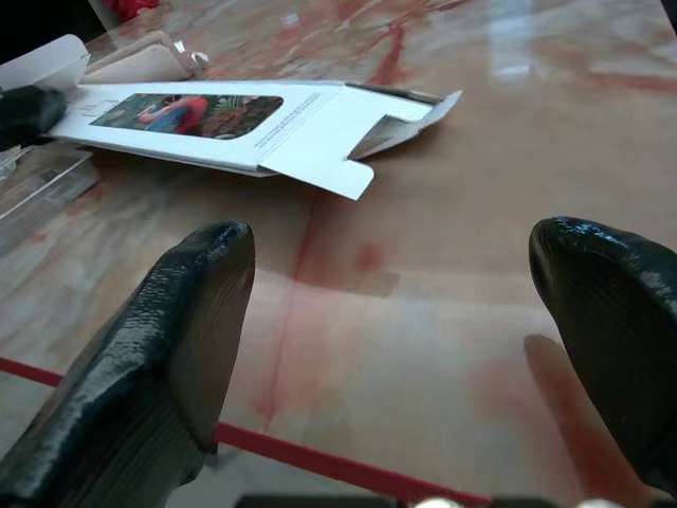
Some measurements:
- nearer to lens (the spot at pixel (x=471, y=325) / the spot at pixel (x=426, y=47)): spot at pixel (x=471, y=325)
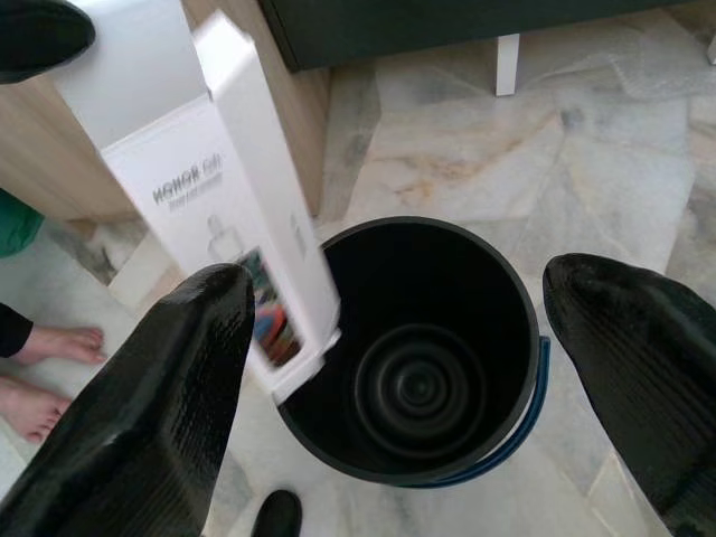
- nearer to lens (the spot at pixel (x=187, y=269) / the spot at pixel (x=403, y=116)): spot at pixel (x=187, y=269)
